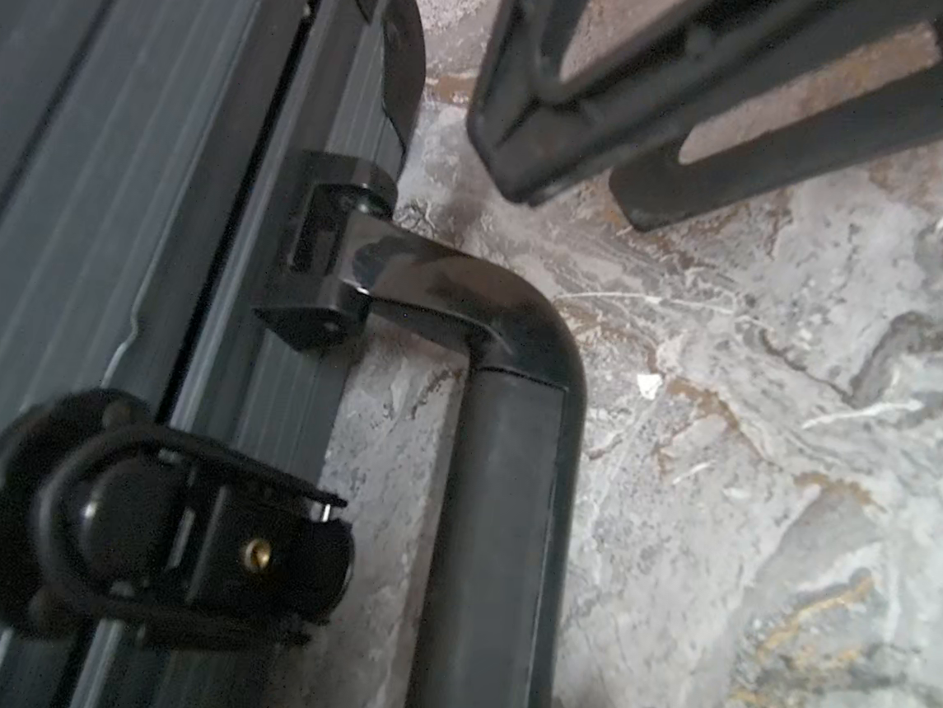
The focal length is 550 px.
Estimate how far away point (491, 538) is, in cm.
10.1
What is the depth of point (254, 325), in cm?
10.9
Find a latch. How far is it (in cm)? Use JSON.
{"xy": [128, 522], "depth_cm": 7.8}
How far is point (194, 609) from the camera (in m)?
0.085
